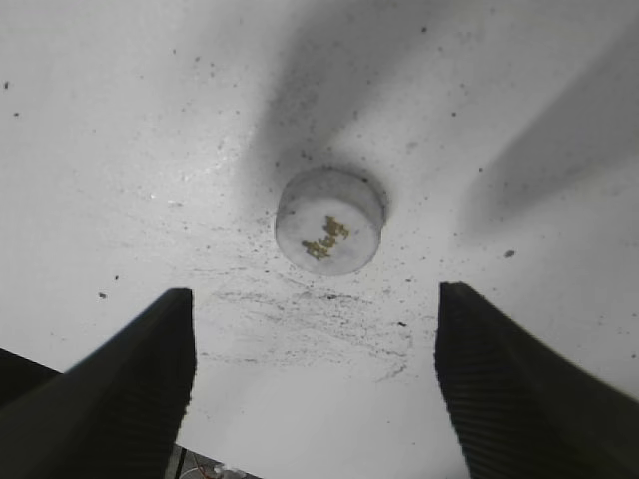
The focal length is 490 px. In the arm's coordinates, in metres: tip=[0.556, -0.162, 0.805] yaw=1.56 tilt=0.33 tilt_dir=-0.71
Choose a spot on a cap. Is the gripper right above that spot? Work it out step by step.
Cap: pixel (329, 223)
Where the gripper would land: (331, 269)
Offset right in the picture ~ -0.001 m
Offset up in the picture ~ 0.016 m
Picture right, in the arm's axes = (cos(yaw), sin(yaw)) = (cos(1.56), sin(1.56)) = (0.011, 1.000)
Picture up, in the arm's axes = (-sin(yaw), cos(yaw)) = (-1.000, 0.011)
Move = offset right * picture right + offset up * picture up = -0.001 * (0.011, 1.000) + 0.016 * (-1.000, 0.011) = (-0.016, -0.001) m
Target = tip + move = (0.556, -0.162) + (-0.016, -0.001) = (0.540, -0.163) m
Length of the move = sqrt((-0.016)**2 + (-0.001)**2) = 0.016 m
Lined up (within 0.02 m)? 0.016 < 0.02, so yes
